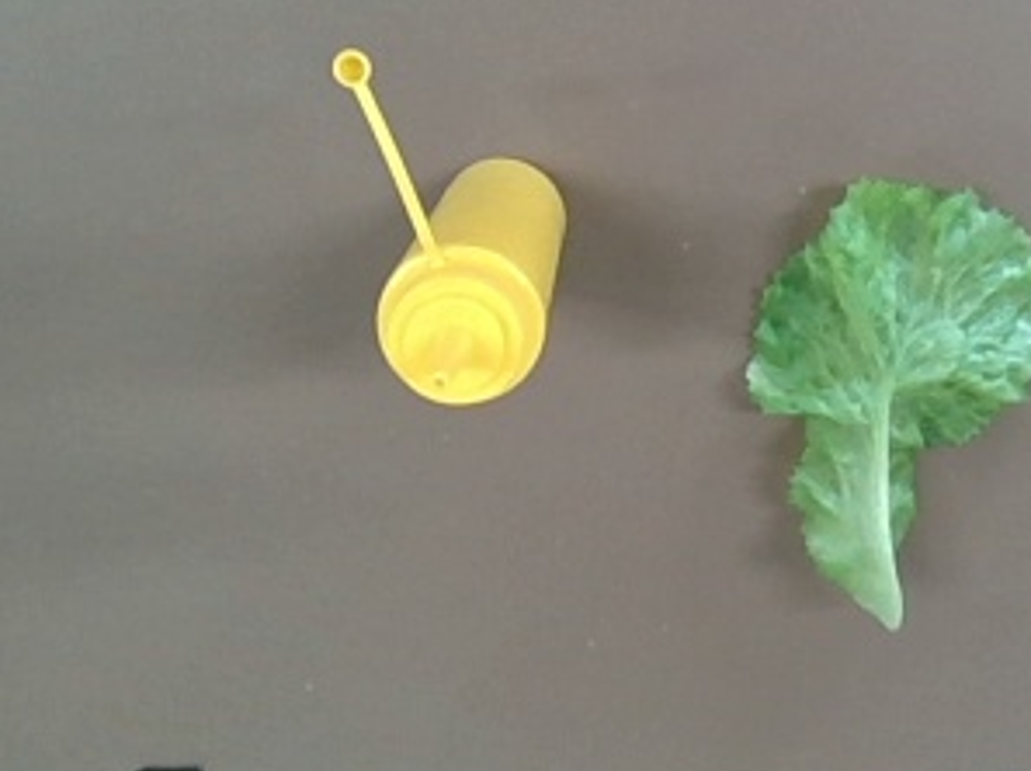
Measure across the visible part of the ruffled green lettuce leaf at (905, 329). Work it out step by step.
Actual size ≈ 14.2 cm
Opposite edges: (799, 514), (981, 198)
Size in the image = √((981 − 799)² + (514 − 198)²) = 365 px
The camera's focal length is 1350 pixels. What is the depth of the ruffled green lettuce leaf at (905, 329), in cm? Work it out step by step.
Distance = focal length × actual size / size in the image = 1350 × 14.2 / 365 = 52.5 cm
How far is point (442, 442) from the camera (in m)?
0.539
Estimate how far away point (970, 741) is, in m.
0.593
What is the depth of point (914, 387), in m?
0.523
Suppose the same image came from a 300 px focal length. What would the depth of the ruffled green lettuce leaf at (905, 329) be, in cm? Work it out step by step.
Distance = focal length × actual size / size in the image = 300 × 14.2 / 365 = 11.7 cm
